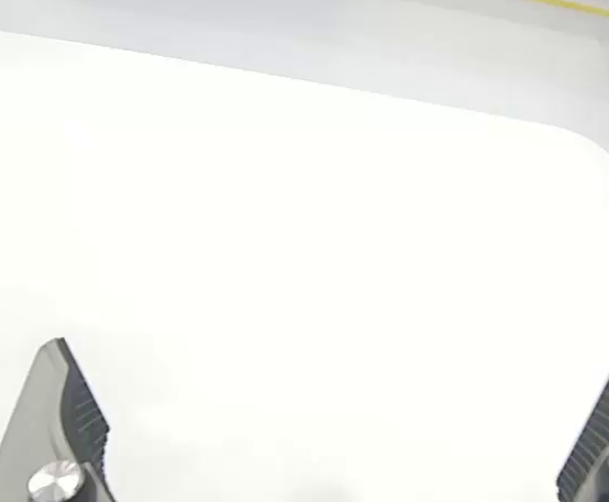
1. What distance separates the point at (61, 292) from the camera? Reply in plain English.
0.271 m, roughly.
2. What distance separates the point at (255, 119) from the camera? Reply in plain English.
0.396 m, roughly.
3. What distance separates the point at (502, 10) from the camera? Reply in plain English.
2.584 m, roughly.
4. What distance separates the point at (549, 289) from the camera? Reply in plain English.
0.299 m, roughly.
